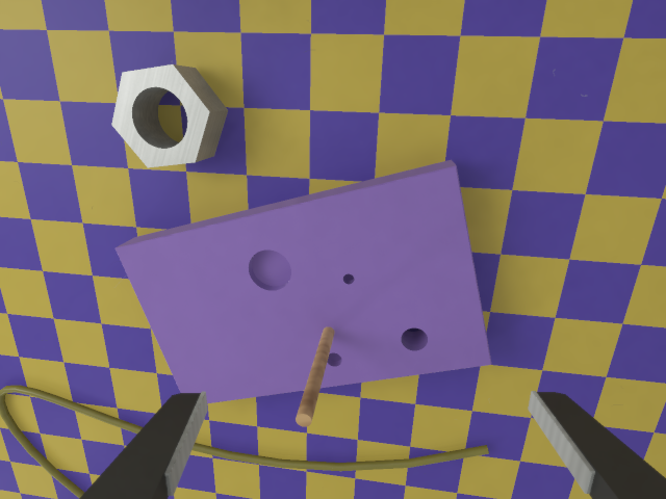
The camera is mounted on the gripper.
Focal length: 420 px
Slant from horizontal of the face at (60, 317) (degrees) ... 0
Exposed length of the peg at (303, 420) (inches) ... 2.3
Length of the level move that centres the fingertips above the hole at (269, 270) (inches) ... 2.0
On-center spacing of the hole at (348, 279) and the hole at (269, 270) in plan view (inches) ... 1.4
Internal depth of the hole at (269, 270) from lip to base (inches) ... 0.2
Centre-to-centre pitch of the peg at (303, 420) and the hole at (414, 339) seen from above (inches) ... 1.6
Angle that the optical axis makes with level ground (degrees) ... 68
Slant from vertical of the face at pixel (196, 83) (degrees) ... 0
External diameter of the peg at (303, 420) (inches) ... 0.2
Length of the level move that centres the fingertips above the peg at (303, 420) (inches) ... 1.7
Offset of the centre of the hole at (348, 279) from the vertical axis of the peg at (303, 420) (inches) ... 1.2
